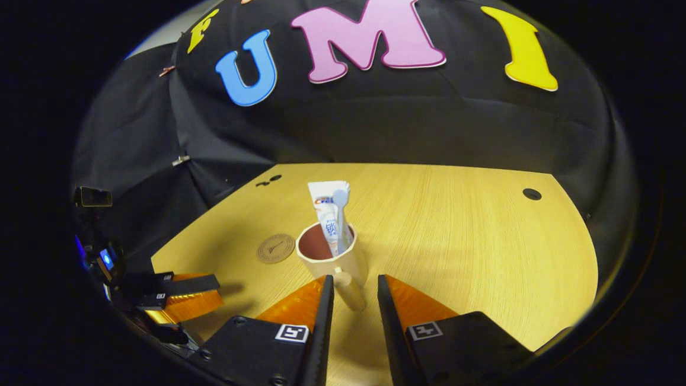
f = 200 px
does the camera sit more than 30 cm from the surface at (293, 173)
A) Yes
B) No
A
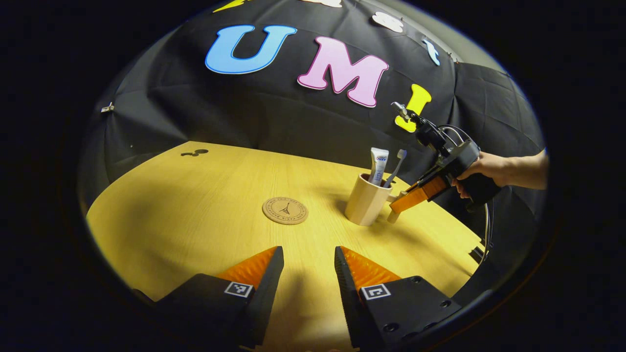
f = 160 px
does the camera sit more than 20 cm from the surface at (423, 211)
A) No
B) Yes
B
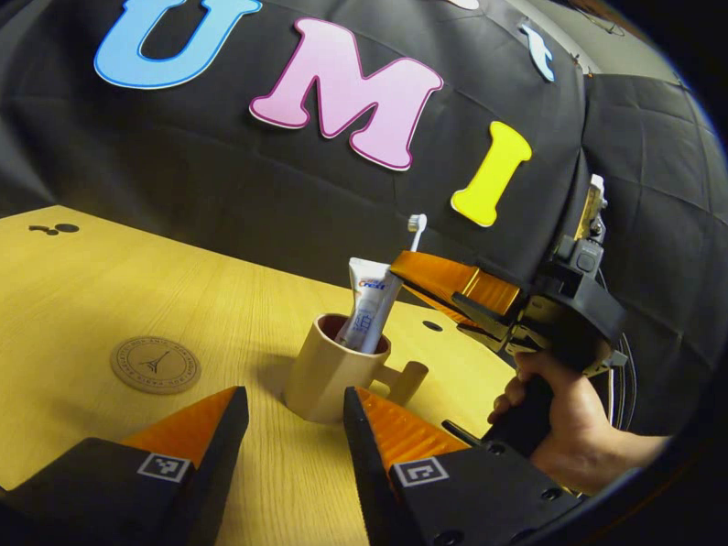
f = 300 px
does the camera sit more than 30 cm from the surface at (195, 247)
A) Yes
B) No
A
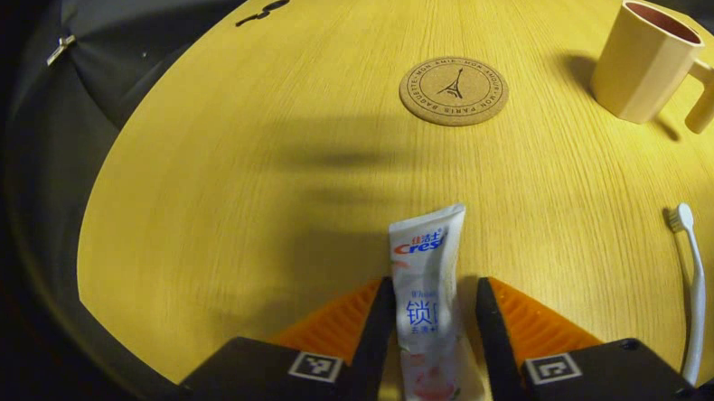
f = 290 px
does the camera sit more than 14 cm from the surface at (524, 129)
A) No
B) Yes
B
